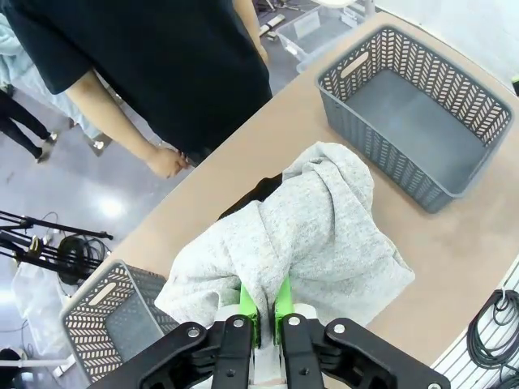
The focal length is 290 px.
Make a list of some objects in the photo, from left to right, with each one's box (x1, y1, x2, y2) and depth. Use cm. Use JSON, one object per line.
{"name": "black cloth", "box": [2, 0, 272, 155], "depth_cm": 54.9}
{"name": "clear plastic bin", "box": [11, 263, 68, 355], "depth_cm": 169.8}
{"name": "coiled black cable", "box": [58, 234, 109, 285], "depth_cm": 173.9}
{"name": "gray plastic basket", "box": [62, 261, 178, 383], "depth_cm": 55.0}
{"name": "black cloth", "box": [218, 173, 282, 220], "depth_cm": 45.8}
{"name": "clear plastic bin", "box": [276, 3, 365, 67], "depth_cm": 182.4}
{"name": "gray plastic basket", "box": [317, 26, 513, 213], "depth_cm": 51.4}

